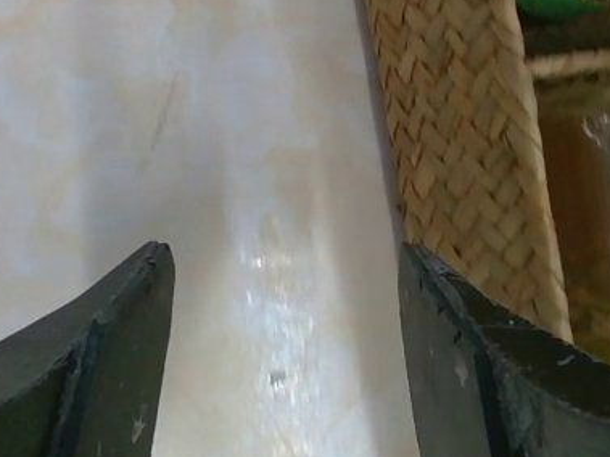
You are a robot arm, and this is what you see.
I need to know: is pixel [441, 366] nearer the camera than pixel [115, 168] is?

Yes.

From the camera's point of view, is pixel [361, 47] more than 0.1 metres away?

Yes.

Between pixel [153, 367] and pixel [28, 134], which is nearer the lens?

Pixel [153, 367].

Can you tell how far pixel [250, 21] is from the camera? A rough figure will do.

Approx. 0.19 metres.

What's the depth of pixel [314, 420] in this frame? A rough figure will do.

Approx. 0.21 metres.

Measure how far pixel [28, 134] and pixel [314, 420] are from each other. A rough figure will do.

Approx. 0.11 metres.

